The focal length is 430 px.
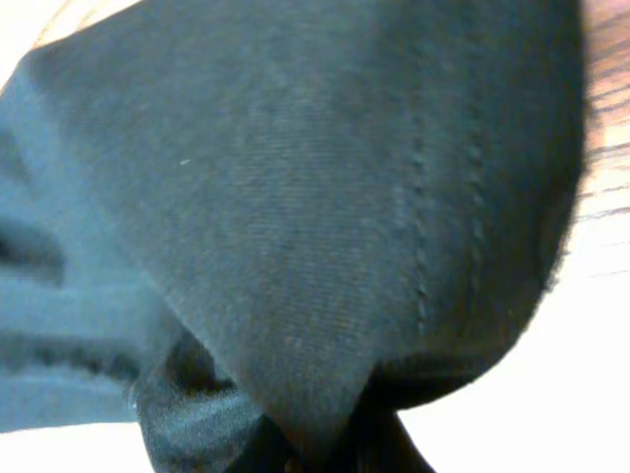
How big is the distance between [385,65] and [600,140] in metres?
0.058

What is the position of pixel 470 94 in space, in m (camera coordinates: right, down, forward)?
(0.041, -0.037, 0.111)

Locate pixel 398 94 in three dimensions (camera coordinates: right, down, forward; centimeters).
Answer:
(2.3, -3.9, 11.7)

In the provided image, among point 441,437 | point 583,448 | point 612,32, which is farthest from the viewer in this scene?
point 441,437

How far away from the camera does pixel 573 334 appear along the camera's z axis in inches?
5.10

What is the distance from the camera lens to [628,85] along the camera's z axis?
97mm

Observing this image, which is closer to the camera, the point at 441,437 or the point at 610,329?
the point at 610,329

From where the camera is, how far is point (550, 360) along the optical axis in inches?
5.38

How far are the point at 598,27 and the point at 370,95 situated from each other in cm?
5.6

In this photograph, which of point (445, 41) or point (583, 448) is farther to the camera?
point (583, 448)

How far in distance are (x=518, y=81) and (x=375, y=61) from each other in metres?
0.037

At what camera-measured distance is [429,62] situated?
0.367 feet

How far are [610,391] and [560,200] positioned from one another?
0.224ft

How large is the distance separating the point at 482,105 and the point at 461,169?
1.8 cm

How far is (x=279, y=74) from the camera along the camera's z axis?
128 mm

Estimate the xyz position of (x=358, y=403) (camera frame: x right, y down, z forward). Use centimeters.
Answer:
(0.8, 2.9, 7.3)

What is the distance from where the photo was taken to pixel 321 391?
3.29 inches

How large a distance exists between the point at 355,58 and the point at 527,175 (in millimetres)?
57

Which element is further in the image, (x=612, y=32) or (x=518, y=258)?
(x=518, y=258)

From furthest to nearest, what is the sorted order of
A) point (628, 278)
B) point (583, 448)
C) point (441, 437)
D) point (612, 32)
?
point (441, 437), point (583, 448), point (628, 278), point (612, 32)

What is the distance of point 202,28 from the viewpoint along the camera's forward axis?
0.131 meters

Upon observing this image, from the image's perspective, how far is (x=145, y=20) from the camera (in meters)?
0.137

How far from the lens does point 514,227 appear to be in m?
0.120
